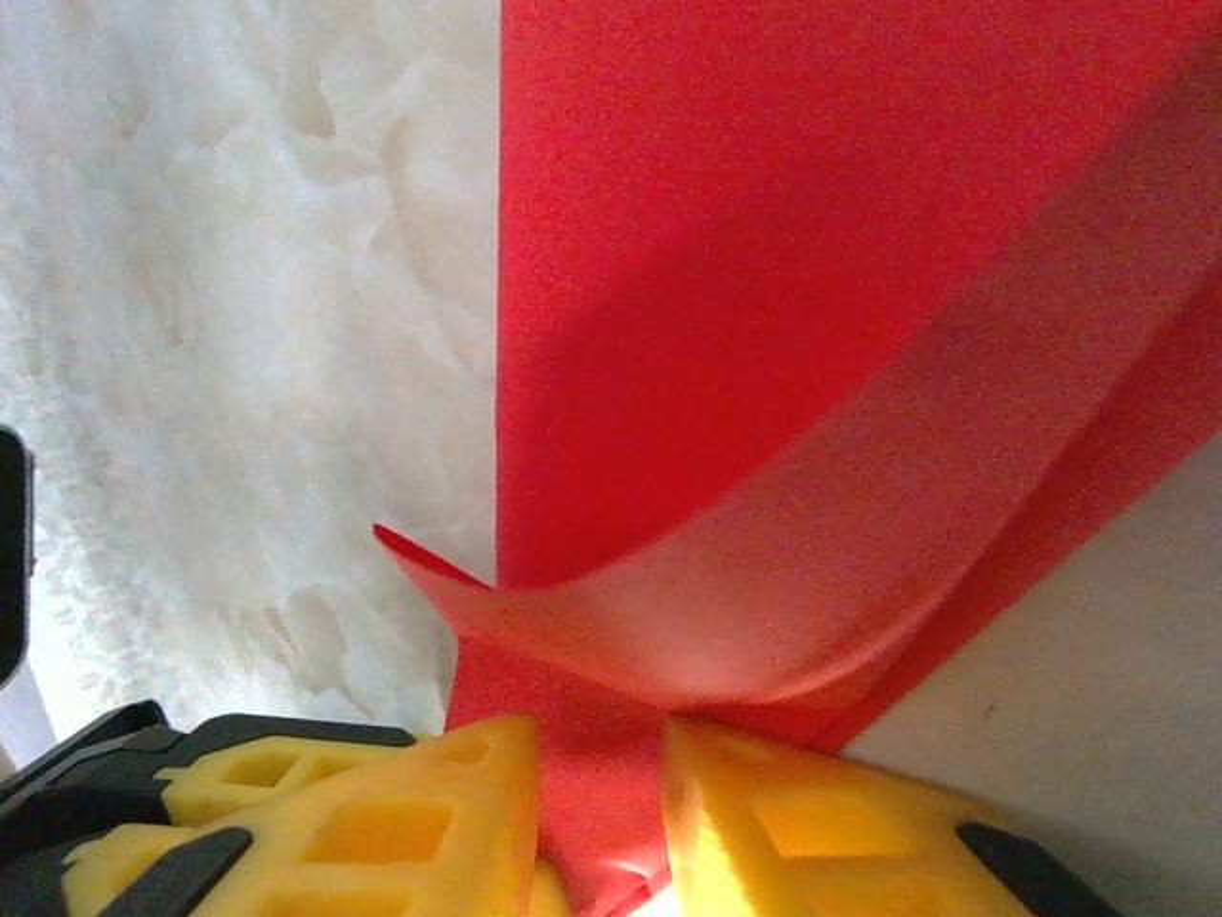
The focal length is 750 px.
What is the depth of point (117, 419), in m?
0.22
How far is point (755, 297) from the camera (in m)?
0.06
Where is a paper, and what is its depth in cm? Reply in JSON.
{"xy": [764, 251], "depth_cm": 6.2}
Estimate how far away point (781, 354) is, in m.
0.06
